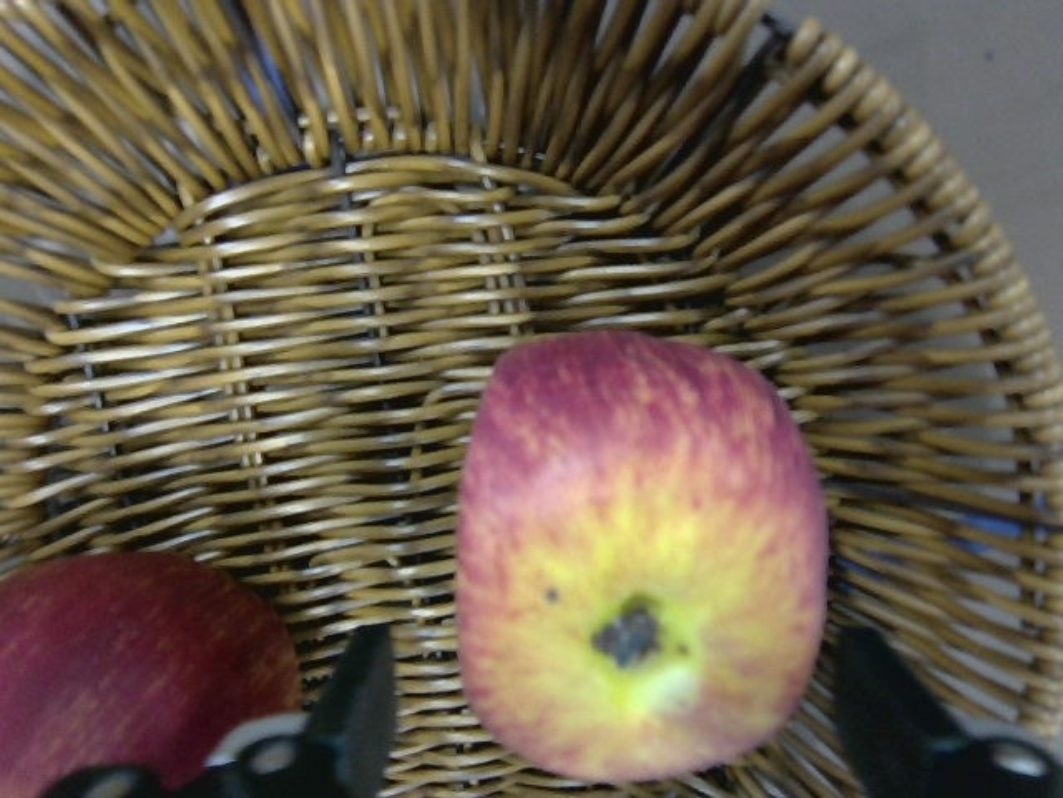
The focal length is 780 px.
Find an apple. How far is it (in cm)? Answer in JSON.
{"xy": [640, 589], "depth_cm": 11.6}
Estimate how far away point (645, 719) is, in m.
0.120
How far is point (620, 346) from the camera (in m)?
0.131
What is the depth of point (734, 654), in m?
0.118
